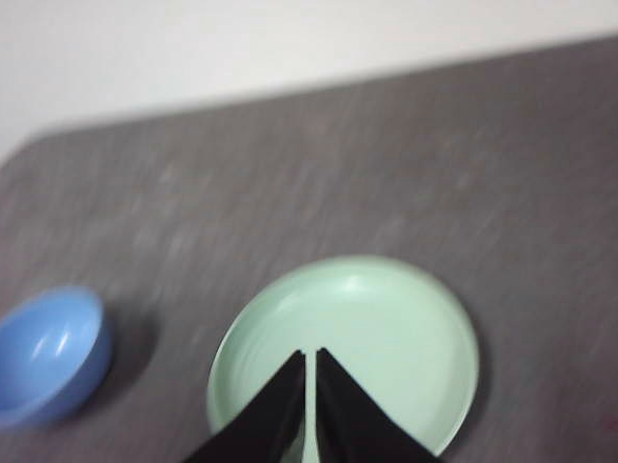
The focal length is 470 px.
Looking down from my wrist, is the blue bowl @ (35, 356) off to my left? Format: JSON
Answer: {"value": true}
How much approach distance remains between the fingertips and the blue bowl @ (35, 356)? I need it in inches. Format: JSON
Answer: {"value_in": 11.5}
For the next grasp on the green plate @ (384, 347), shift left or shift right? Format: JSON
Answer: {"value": "right"}
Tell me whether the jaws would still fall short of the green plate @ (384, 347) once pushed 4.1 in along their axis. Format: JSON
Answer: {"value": true}
